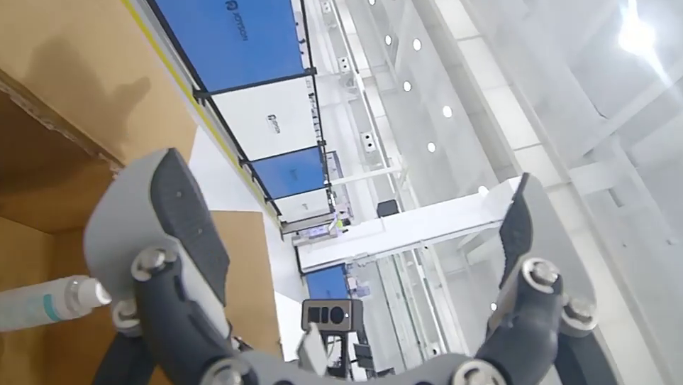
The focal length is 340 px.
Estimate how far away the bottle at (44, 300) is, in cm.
30.8
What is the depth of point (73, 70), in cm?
25.3
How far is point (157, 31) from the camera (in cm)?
246.8
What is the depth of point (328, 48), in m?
7.573
